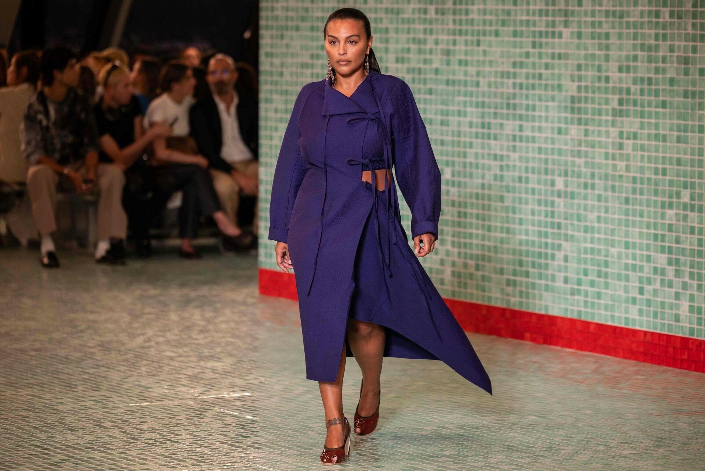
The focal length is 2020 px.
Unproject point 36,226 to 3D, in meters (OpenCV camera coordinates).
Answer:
(-2.45, -0.07, 15.62)

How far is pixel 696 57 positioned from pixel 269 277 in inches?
173

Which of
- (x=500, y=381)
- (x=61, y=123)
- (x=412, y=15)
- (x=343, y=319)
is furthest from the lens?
(x=61, y=123)

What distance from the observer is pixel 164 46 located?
23.6 metres

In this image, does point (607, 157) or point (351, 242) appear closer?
point (351, 242)

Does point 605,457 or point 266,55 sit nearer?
point 605,457

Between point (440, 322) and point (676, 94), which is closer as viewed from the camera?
point (440, 322)

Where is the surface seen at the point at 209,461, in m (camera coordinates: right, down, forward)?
(-0.49, 0.77, 6.89)

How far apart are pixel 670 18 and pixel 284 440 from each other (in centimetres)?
293

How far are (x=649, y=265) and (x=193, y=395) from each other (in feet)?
7.52

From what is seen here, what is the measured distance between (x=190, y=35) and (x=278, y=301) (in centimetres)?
1203

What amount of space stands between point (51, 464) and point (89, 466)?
142 mm

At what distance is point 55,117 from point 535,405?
7.17 m

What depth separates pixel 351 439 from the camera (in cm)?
747

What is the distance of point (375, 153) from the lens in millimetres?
6919

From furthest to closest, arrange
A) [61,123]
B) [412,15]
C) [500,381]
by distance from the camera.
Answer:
[61,123] → [412,15] → [500,381]

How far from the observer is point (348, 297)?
267 inches

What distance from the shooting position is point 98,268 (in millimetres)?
14231

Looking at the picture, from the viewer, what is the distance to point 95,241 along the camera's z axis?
15.9 metres

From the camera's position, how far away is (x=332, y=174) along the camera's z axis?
6930 millimetres

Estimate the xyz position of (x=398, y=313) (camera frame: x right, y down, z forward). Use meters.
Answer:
(0.16, 0.27, 6.99)

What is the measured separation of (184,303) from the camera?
12.2 m

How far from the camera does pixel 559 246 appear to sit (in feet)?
32.8
